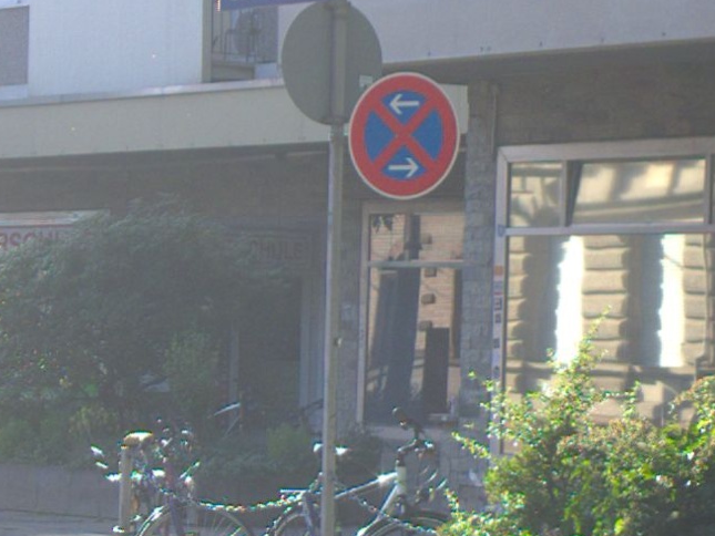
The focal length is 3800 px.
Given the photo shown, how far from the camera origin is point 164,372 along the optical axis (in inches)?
1377

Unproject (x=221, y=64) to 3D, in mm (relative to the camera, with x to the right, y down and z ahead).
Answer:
(-1461, -2160, 40722)

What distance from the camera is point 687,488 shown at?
50.5 feet

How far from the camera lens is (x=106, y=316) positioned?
33.0 metres

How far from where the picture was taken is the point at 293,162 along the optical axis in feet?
134

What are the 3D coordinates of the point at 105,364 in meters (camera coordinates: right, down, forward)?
(-2.18, 0.84, 32.99)

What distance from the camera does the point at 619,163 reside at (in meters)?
27.9

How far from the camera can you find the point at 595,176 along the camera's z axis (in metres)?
28.0

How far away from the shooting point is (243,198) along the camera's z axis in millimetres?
41495

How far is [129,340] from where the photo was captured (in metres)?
33.4

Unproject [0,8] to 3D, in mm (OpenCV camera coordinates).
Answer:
(-4322, -3130, 45960)

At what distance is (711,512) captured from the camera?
50.2 feet
